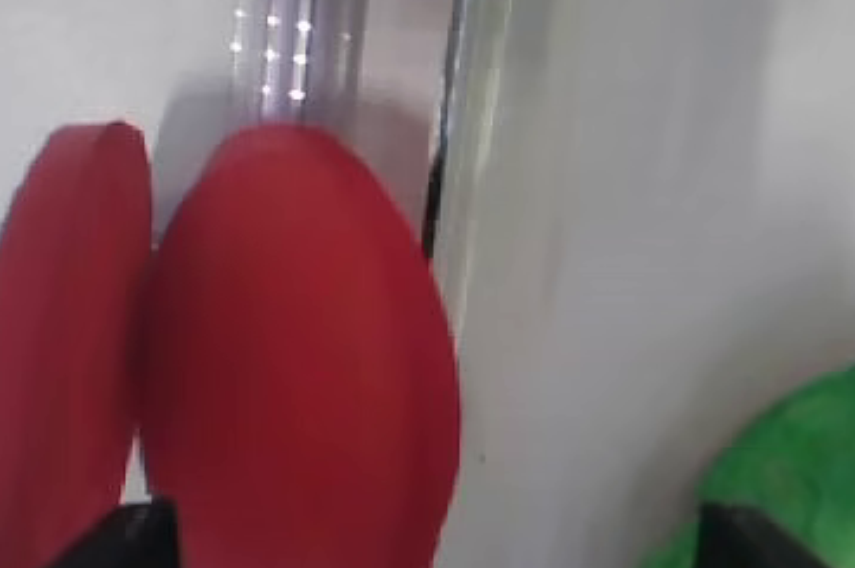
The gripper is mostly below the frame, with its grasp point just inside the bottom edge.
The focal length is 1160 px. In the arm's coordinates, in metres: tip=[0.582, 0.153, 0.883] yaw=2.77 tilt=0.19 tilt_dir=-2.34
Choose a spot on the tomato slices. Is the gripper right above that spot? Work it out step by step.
Tomato slices: pixel (301, 394)
Spot straight below the gripper: (422, 466)
Gap right in the image ≈ -0.015 m
Gap up in the image ≈ 0.007 m
Image right, in the arm's axes = (cos(yaw), sin(yaw)) = (cos(2.77), sin(2.77)) = (-0.932, 0.363)
Image up, in the arm's axes = (-sin(yaw), cos(yaw)) = (-0.363, -0.932)
Move = gap right × image right + gap up × image up = -0.015 × (-0.932, 0.363) + 0.007 × (-0.363, -0.932) = (0.011, -0.012) m
Target = tip + move = (0.582, 0.153) + (0.011, -0.012) = (0.593, 0.141) m
Length of the move = √(0.011² + (-0.012)²) = 0.016 m
Lined up (within 0.02 m)? 0.016 < 0.02, so yes
